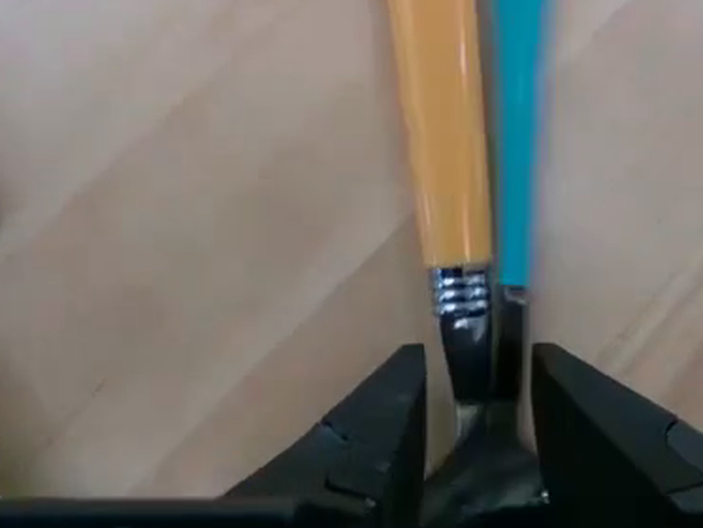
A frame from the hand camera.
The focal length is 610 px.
Prompt: the move, not forward, that aims the claw at the teal handle at 521,93?
Response: 0.3 inches right; 1.9 inches up

Prompt: Depth to the teal handle at 521,93, please.
Response: Roughly 4.3 inches

Prompt: How deep is the orange handle at 451,102 relative to the fingertips, in the gripper's pointing direction?
Response: Roughly 0.4 inches

Prompt: Vertically, in the gripper's view, how far is the orange handle at 451,102 from the jaws' center line?
Response: 1.8 inches up

